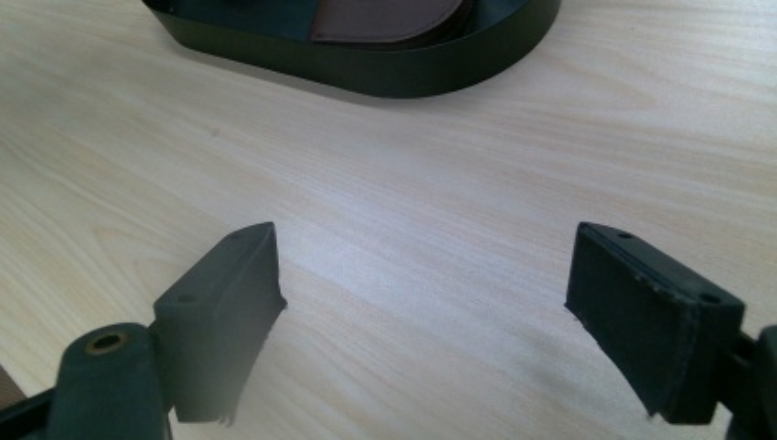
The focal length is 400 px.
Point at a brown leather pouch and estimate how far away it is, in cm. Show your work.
Pixel: (378, 22)
Opposite edges: (314, 23), (464, 23)
Span in pixels = 464 − 314 = 150 px
Physical span ≈ 7.8 cm
Distance = focal length × physical span / span in pixels = 400 × 7.8 / 150 = 20.8 cm
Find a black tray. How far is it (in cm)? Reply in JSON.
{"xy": [451, 68], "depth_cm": 18.6}
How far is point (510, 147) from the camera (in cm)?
17.8
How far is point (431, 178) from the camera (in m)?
0.180
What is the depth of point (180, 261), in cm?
19.1
